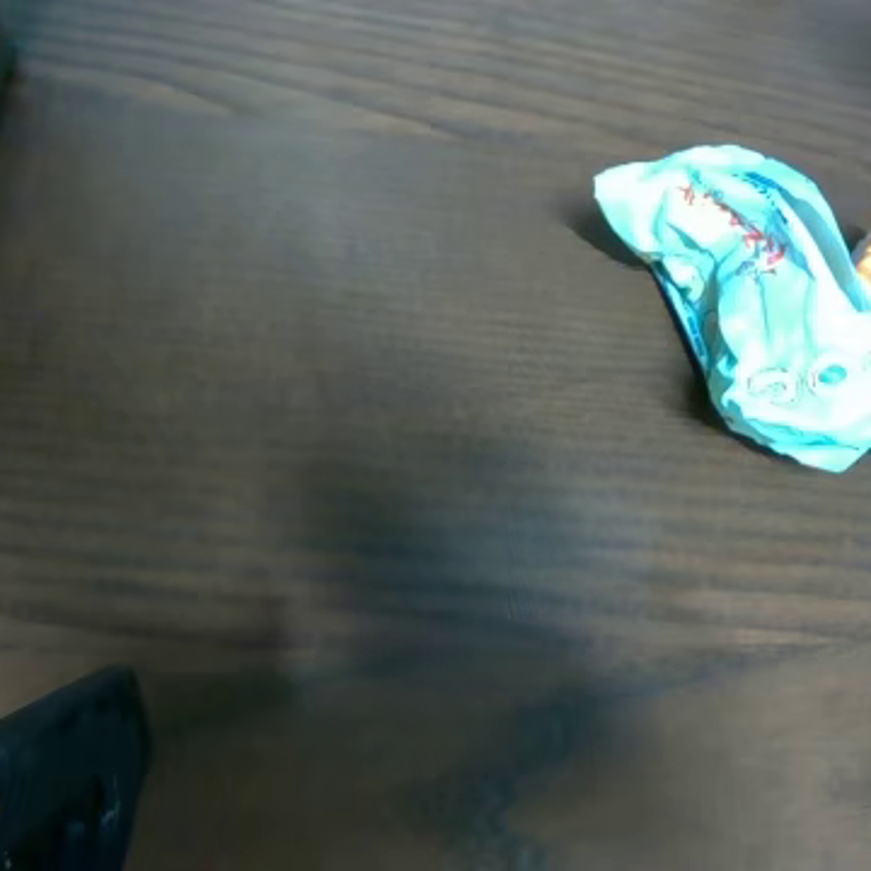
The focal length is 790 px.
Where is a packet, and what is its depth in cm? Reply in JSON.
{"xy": [719, 216], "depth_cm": 22.5}
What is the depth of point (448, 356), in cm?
22.6
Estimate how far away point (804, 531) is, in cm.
22.0
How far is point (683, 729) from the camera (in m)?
0.19
